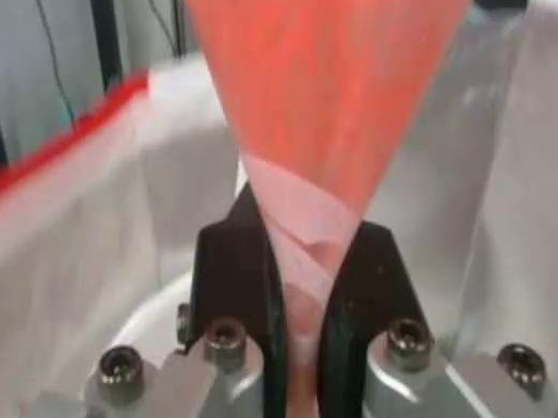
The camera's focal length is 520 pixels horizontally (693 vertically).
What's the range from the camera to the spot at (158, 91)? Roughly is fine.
About 24 cm

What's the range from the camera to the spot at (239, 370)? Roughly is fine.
About 9 cm

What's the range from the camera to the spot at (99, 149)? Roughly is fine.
About 23 cm

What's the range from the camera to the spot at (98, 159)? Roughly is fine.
About 23 cm

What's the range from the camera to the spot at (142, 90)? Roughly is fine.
About 24 cm

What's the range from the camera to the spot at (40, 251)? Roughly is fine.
About 22 cm

